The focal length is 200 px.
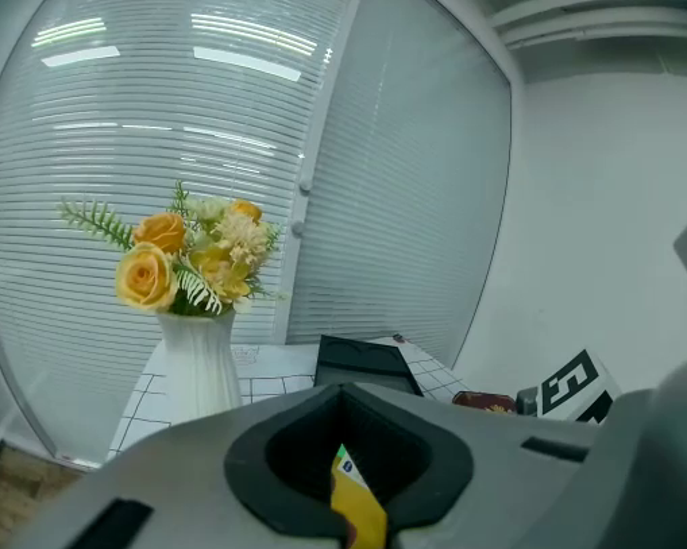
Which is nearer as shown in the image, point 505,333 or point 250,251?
point 250,251

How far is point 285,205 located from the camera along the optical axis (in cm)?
48.9

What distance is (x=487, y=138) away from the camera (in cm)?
80.3

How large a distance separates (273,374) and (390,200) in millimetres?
597

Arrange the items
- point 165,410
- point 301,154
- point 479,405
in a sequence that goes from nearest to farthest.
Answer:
point 165,410
point 479,405
point 301,154

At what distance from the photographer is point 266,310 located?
0.52m

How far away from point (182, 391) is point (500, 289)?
1306 mm

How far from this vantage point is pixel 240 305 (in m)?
0.16

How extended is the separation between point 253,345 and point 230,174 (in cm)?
44.1

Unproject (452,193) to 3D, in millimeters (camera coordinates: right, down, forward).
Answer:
(445, -334, 754)

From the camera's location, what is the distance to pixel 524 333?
0.83 meters

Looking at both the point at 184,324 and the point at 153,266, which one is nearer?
the point at 153,266

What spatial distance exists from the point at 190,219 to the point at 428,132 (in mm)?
806

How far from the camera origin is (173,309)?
13.2cm

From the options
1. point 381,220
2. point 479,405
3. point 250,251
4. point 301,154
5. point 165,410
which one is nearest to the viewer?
point 250,251

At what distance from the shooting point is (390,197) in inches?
24.59

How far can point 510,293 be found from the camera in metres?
0.92

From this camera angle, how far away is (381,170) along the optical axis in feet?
1.93

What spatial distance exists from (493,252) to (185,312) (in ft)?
4.35

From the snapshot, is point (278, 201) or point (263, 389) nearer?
point (263, 389)

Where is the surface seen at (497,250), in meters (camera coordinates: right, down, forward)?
(0.866, -0.146, 0.999)

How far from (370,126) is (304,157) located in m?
0.24

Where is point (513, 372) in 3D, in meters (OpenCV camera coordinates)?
(0.905, 0.507, 0.828)
